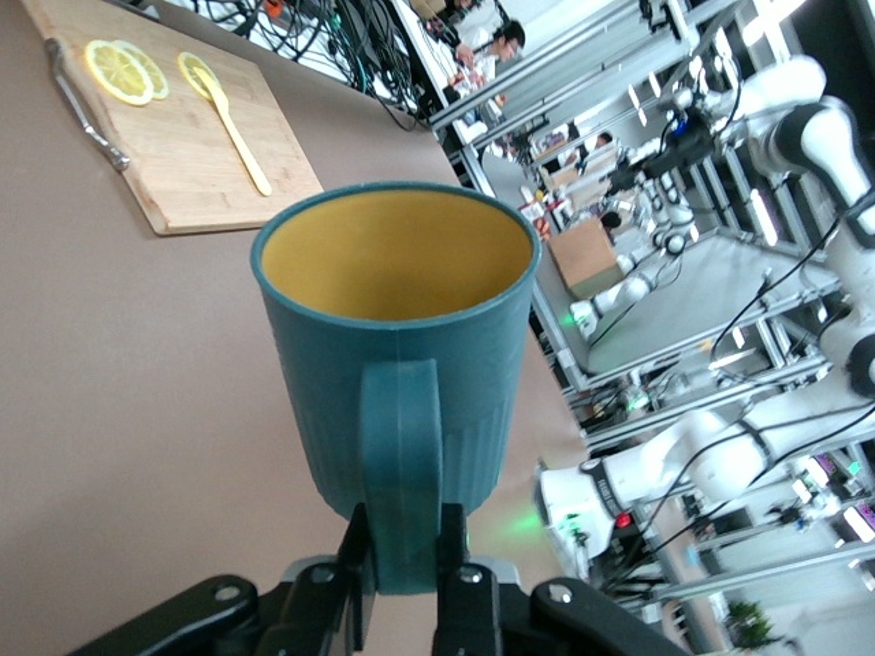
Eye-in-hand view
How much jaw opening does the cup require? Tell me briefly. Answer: My estimate is 6.7cm.
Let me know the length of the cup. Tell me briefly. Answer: I'd say 11.1cm.
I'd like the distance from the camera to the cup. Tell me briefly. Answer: Depth: 19.2cm.
